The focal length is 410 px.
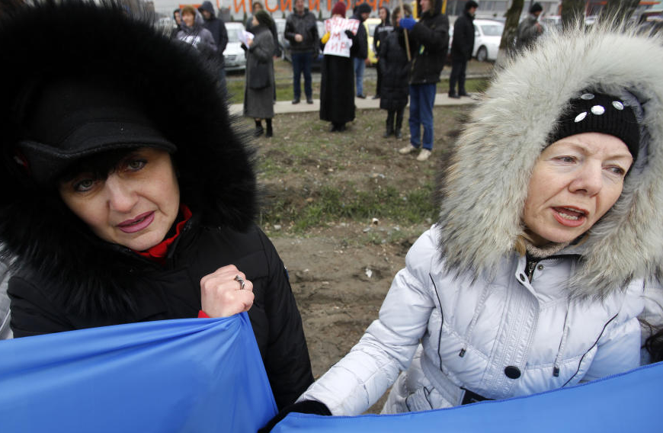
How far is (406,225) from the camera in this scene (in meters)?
4.94

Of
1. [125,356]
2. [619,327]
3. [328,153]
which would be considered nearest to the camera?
[125,356]

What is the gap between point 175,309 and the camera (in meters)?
1.28

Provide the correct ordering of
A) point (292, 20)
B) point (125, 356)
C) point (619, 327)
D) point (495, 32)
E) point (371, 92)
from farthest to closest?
point (495, 32)
point (371, 92)
point (292, 20)
point (619, 327)
point (125, 356)

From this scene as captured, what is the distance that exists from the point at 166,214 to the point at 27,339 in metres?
0.45

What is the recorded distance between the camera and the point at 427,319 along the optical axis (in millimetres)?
1479

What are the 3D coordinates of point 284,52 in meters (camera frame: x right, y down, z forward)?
(-1.87, -6.56, 16.67)

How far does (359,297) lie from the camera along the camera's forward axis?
142 inches

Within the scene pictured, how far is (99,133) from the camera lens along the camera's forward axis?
1.02 meters

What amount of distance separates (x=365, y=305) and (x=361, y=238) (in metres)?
1.13

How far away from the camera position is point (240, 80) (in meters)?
12.8

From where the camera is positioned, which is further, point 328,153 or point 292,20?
point 292,20

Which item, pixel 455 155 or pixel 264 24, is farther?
pixel 264 24

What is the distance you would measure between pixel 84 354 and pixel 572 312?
4.58 ft

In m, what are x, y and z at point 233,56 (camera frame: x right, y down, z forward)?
(-3.16, -5.15, 13.46)

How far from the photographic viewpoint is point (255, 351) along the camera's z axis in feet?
3.85

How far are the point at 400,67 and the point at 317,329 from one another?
5015 millimetres

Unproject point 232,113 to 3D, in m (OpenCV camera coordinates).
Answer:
(-0.34, -0.35, 1.44)

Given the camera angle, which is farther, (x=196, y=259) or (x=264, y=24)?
(x=264, y=24)

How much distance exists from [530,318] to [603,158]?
52 centimetres

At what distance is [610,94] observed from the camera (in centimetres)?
121

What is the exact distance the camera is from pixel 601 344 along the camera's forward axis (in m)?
1.32

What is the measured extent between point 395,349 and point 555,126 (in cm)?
89
